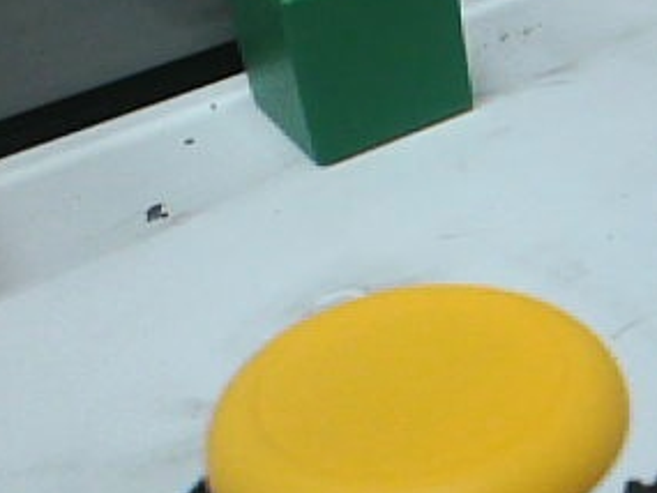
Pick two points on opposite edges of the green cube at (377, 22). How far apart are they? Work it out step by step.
True size ~ 6.3 cm
Edge pixels: (245, 57), (457, 2)
Size in the image = sqrt((457 - 245)**2 + (57 - 2)**2) = 219 px
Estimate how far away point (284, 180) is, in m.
0.301
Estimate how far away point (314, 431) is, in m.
0.096
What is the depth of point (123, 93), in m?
0.342
